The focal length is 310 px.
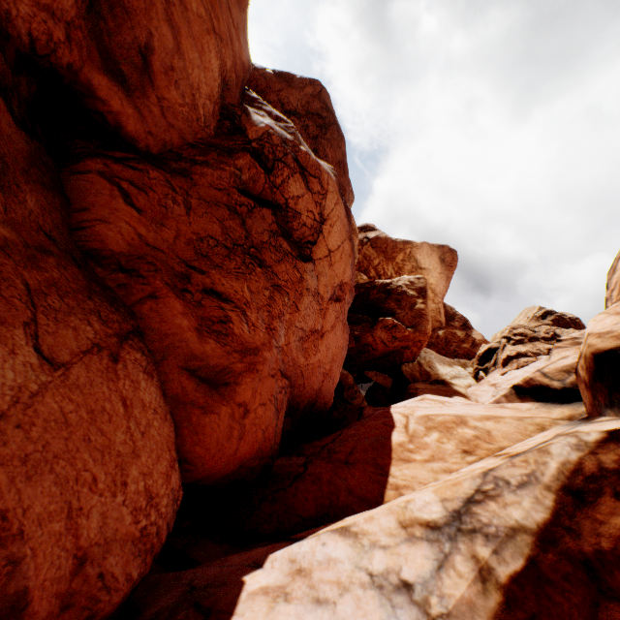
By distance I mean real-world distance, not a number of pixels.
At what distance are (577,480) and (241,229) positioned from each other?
1089 cm

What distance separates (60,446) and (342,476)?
7.49m

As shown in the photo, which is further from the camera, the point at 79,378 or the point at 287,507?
the point at 287,507

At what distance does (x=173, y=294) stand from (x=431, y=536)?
6.84 metres

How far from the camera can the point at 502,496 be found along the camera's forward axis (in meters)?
4.96

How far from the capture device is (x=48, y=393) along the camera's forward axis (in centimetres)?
439

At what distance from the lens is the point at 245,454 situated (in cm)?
866

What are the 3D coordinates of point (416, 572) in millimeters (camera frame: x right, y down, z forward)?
(1583, 3910, 4625)

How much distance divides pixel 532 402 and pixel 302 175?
1359cm

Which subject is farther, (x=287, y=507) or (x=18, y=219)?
(x=287, y=507)

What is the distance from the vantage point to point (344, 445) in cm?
1084

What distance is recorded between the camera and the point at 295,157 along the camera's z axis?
1522cm

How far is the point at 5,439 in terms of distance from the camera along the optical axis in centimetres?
374

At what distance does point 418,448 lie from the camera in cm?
980

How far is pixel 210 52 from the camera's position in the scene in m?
12.3

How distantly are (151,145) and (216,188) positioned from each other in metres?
2.42

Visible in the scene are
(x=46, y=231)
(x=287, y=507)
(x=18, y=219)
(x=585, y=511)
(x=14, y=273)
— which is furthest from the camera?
(x=287, y=507)

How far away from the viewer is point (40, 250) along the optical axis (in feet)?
19.0

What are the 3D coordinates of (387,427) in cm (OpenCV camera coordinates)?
(268, 410, 1080)

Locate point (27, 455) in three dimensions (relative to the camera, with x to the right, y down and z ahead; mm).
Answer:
(-3555, 1835, 3902)

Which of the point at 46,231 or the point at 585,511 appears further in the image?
the point at 46,231

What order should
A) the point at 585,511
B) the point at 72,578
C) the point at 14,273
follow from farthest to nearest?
the point at 14,273
the point at 585,511
the point at 72,578

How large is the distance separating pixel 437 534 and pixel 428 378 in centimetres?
3264
